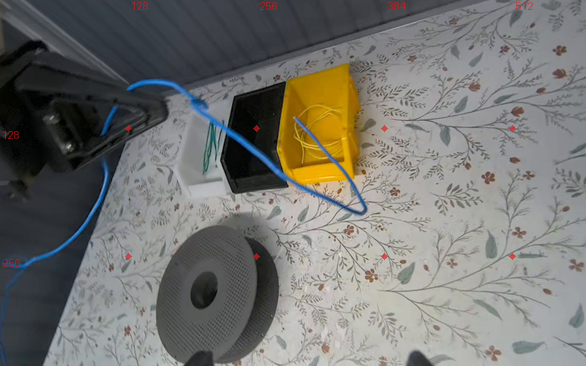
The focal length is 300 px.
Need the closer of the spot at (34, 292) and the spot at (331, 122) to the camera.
the spot at (331, 122)
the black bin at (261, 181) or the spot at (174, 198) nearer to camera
the black bin at (261, 181)
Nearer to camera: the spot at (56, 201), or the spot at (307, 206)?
the spot at (307, 206)
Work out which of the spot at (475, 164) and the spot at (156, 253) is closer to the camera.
the spot at (475, 164)
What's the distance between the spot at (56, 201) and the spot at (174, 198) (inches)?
13.3 inches
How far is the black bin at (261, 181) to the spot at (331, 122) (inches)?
6.6 inches
